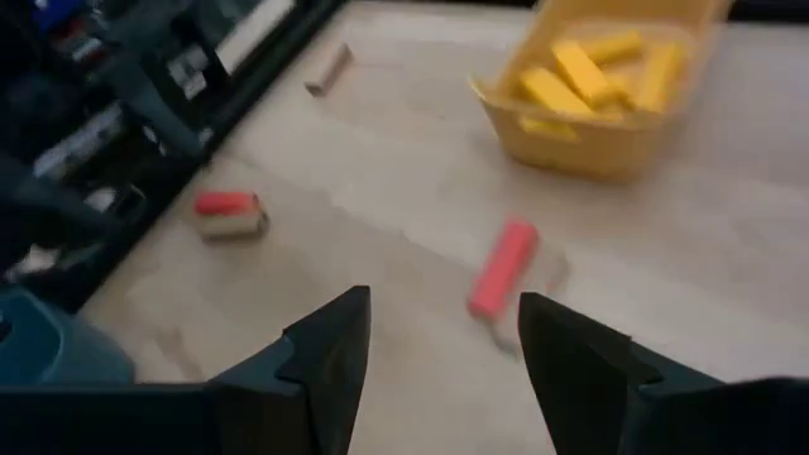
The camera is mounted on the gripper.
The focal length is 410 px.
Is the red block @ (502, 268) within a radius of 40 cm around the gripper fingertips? yes
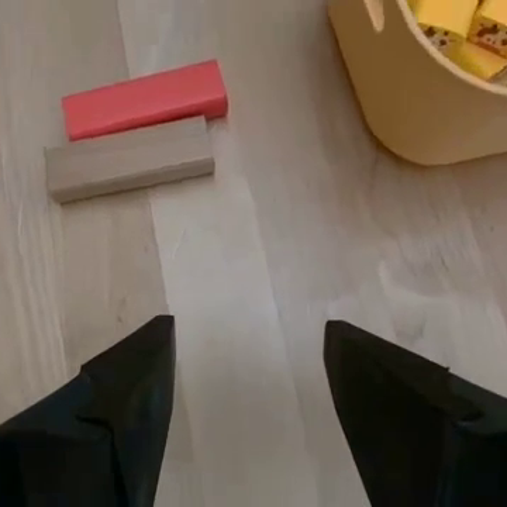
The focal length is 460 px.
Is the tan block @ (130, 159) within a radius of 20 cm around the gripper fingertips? yes
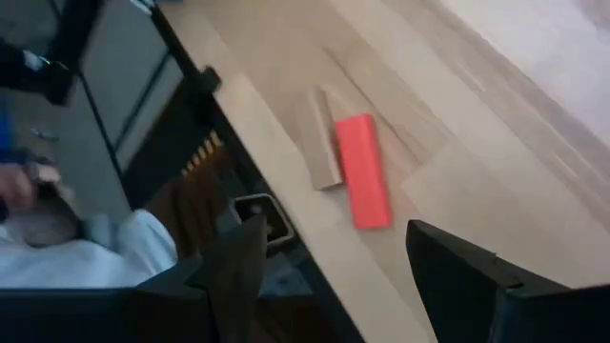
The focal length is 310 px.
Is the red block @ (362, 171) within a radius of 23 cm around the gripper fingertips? yes
